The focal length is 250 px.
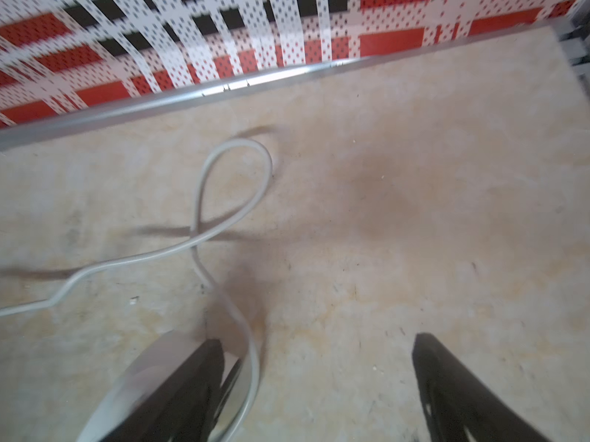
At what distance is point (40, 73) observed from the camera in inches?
12.72

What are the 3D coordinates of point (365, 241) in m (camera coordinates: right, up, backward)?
(0.061, -0.016, -0.207)

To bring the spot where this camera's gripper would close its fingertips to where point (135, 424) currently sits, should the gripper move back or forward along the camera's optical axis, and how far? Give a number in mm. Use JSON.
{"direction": "back", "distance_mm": 31}

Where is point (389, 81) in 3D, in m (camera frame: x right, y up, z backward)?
(0.098, 0.133, -0.245)

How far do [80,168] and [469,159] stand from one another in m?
0.411

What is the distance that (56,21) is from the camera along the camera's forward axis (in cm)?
26.9

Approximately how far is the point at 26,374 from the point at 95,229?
0.129 metres

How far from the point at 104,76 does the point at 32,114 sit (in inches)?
5.58

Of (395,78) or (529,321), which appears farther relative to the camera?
(395,78)

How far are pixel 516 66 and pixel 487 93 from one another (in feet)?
0.133

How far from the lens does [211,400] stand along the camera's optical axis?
0.095 meters

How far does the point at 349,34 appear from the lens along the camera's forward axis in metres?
0.271

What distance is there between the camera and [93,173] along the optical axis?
0.984 feet

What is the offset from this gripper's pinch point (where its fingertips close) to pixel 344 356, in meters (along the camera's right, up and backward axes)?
(0.030, -0.047, -0.092)

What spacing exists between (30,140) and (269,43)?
32.4cm

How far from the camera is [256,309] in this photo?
213 millimetres

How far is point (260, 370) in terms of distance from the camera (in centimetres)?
19.9

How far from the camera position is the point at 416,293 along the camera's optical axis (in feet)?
0.613

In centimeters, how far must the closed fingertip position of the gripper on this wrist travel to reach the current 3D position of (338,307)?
10.7

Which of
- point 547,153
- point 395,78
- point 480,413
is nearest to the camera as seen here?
point 480,413

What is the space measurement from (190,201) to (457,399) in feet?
0.825

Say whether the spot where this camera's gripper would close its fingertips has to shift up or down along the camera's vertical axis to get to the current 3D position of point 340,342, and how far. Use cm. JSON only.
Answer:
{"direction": "down", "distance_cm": 3.8}

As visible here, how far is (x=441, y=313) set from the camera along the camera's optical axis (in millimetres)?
179

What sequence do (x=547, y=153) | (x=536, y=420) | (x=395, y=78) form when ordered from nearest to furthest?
(x=536, y=420)
(x=547, y=153)
(x=395, y=78)

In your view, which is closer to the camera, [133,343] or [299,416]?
[299,416]

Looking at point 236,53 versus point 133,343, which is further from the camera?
point 236,53

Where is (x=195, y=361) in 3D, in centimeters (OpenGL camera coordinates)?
(-3.3, -4.4, -8.6)
